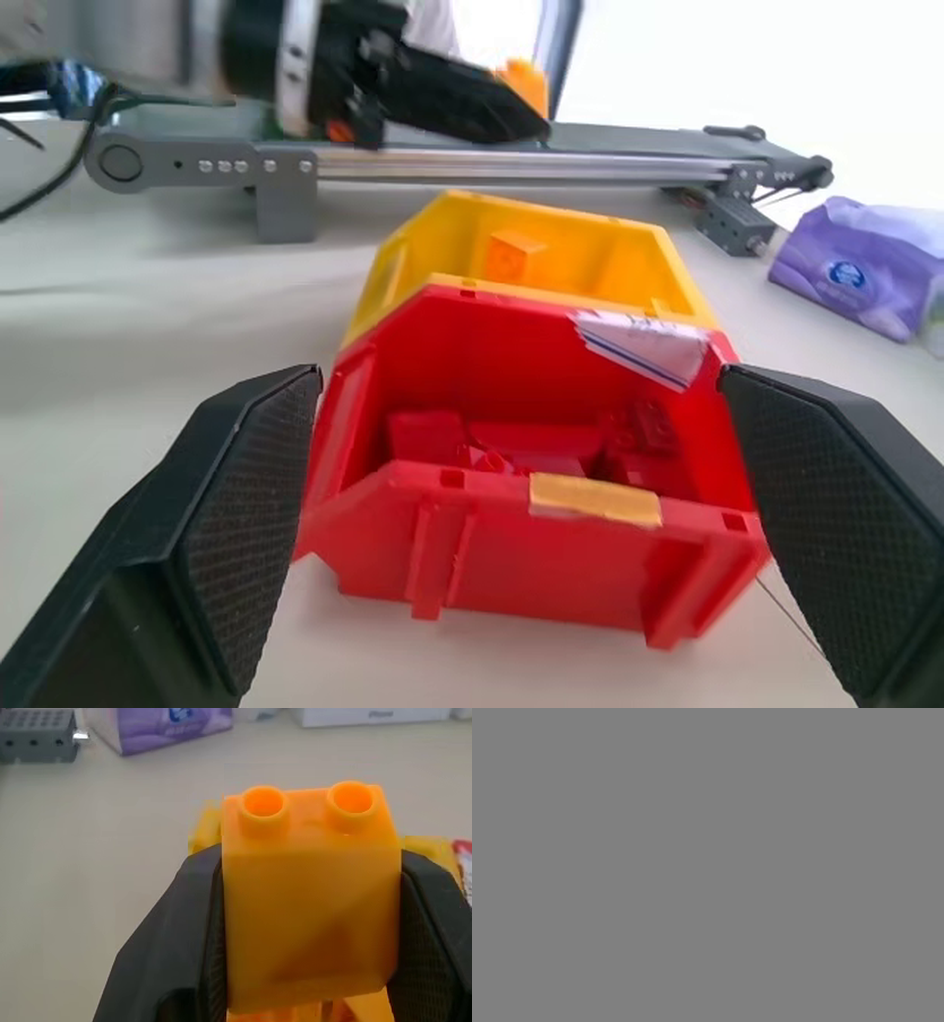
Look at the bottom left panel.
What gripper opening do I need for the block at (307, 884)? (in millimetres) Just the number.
31

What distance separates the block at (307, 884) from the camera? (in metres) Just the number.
0.078

